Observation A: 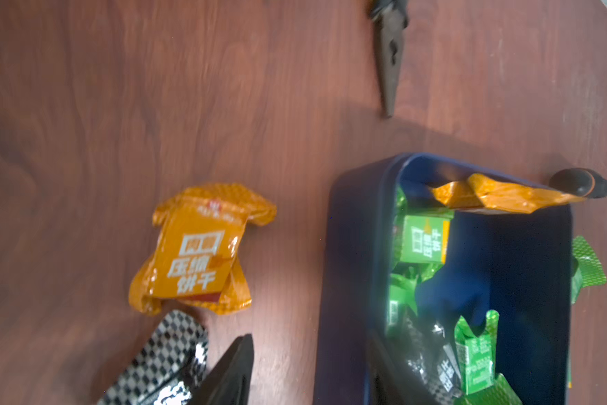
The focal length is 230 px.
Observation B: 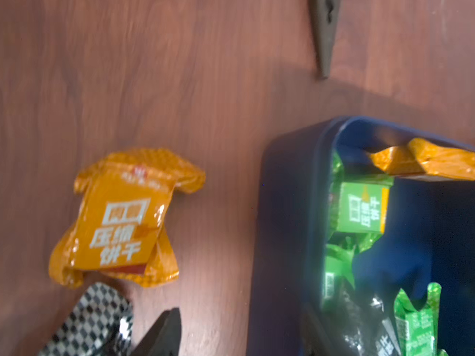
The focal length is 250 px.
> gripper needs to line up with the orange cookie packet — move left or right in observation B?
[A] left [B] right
[A]
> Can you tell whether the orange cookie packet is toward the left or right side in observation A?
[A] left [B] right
[A]
